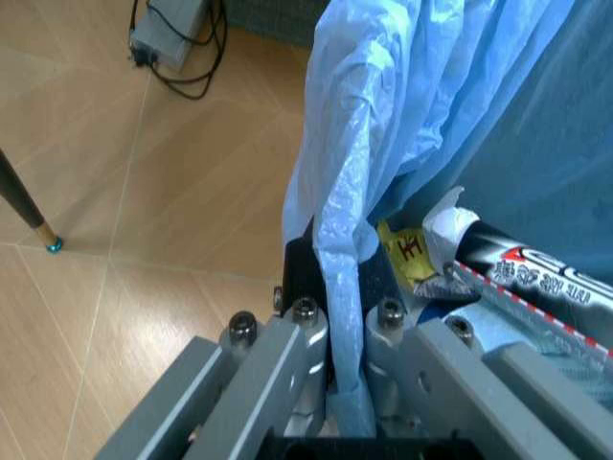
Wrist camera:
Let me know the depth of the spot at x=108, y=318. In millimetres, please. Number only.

727

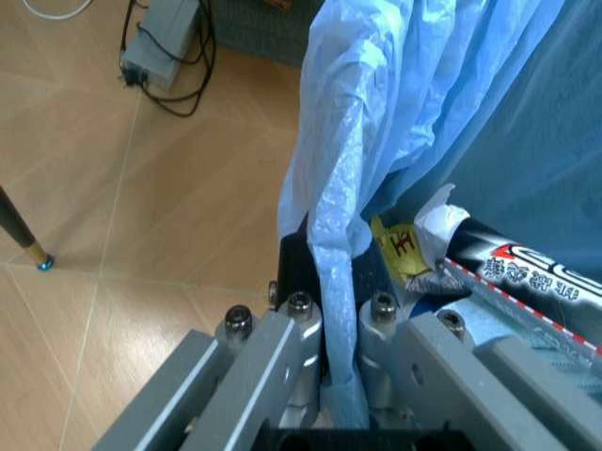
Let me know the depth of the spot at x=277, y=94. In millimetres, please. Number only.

1017

